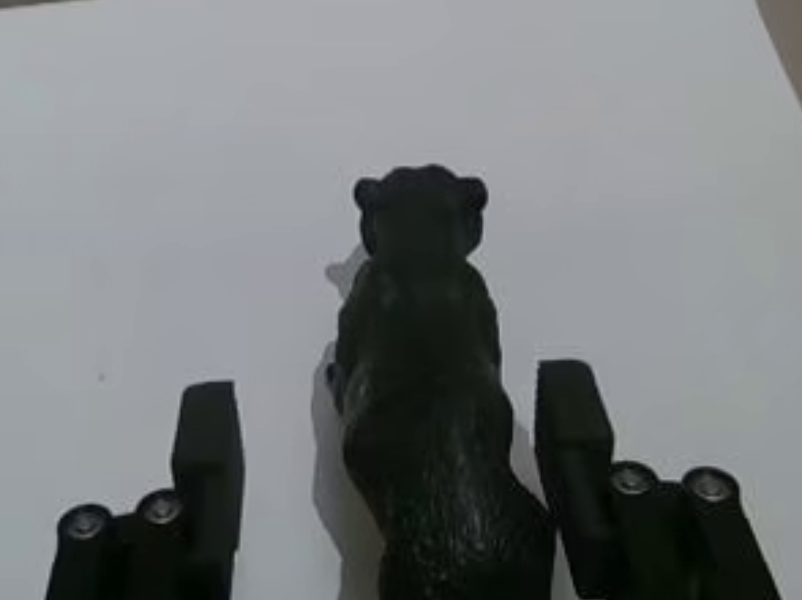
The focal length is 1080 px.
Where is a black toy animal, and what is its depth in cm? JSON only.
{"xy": [429, 418], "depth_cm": 15.3}
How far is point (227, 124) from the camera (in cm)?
23.1
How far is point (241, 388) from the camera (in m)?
0.20
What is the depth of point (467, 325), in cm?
16.3
